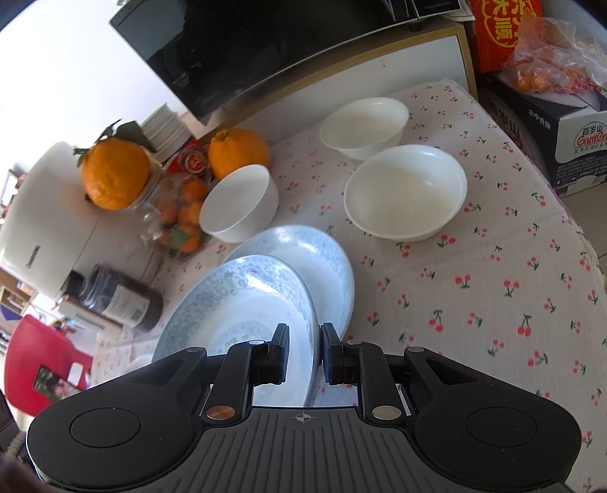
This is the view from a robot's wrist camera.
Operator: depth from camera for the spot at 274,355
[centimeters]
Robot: Around 10 cm
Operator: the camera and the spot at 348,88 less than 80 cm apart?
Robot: Yes
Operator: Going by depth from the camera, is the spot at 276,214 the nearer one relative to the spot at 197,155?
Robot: Yes
